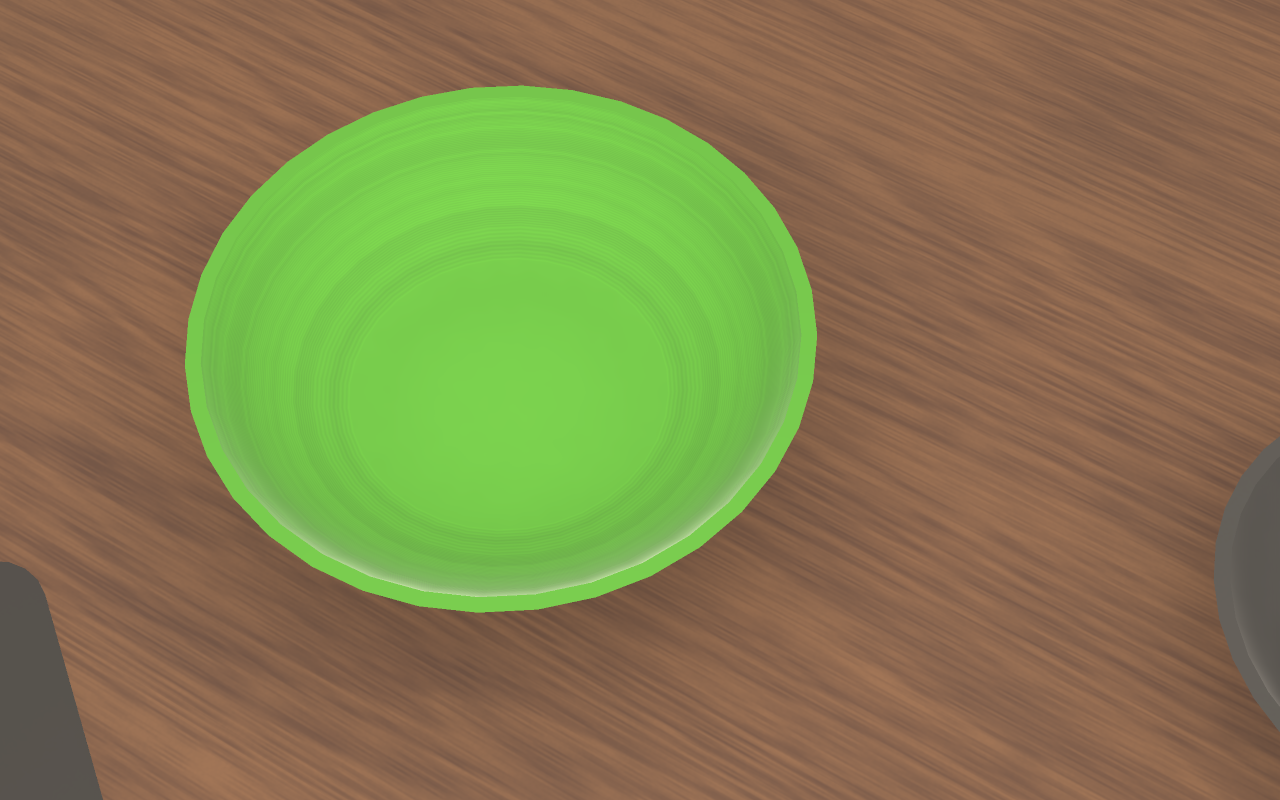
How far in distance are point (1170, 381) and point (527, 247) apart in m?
0.135

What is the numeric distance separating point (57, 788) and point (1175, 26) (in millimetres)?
291

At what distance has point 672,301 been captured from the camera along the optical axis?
0.407 meters

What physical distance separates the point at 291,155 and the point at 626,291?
0.275 feet

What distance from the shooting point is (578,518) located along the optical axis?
1.257 feet

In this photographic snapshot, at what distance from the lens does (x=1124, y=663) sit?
0.371 metres

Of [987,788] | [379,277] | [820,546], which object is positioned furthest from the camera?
[379,277]

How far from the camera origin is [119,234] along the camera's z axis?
42.5cm

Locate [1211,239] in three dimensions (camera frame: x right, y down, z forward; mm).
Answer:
(121, -34, 423)

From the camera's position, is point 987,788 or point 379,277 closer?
point 987,788

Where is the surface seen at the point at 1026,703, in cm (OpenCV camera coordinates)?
(7.1, 5.6, 36.7)

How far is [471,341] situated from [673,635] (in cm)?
7.6

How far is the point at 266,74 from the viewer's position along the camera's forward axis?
448 mm

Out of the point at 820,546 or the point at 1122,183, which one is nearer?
the point at 820,546

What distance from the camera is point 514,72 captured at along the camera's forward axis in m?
0.448

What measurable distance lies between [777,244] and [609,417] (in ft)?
0.156

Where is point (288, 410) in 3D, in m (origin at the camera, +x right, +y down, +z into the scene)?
(-0.069, 0.002, 0.390)

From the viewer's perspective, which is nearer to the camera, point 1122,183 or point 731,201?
point 731,201

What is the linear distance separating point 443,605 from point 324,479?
0.157 feet

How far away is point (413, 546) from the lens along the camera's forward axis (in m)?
0.376

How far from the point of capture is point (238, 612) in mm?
378

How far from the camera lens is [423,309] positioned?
16.12 inches

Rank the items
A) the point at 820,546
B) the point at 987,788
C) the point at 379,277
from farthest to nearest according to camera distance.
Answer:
1. the point at 379,277
2. the point at 820,546
3. the point at 987,788
